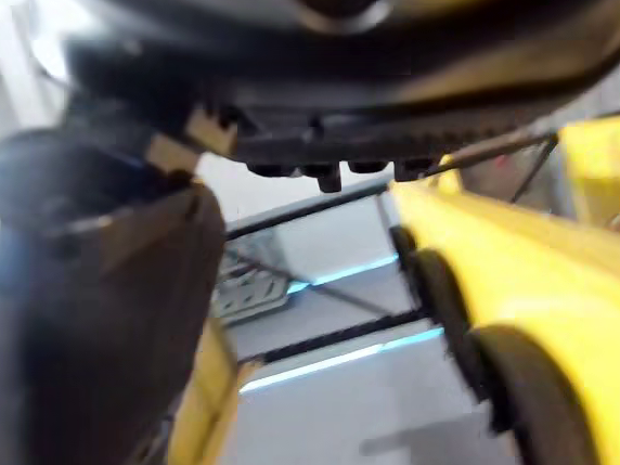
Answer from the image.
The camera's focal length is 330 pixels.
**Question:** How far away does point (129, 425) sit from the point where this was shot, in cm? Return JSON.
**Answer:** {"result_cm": 5.8}

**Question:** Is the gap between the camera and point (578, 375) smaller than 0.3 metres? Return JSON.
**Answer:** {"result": true}

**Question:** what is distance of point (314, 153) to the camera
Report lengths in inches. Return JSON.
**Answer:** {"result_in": 2.9}

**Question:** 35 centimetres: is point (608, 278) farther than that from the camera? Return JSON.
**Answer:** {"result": false}

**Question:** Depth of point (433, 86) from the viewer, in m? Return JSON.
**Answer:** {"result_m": 0.056}

